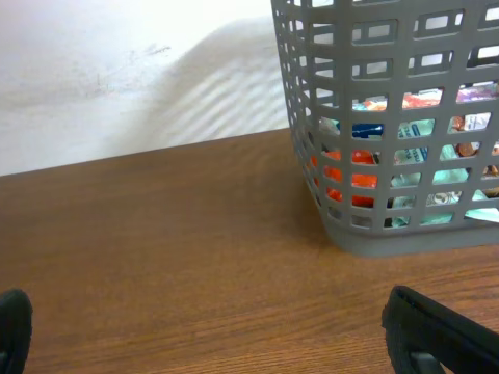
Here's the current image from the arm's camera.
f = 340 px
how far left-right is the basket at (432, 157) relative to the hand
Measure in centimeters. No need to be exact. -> Right by 17 cm
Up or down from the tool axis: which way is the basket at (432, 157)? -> Down
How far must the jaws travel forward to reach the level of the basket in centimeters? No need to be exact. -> 18 cm
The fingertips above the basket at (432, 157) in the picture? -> No
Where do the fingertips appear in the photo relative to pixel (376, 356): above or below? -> Above
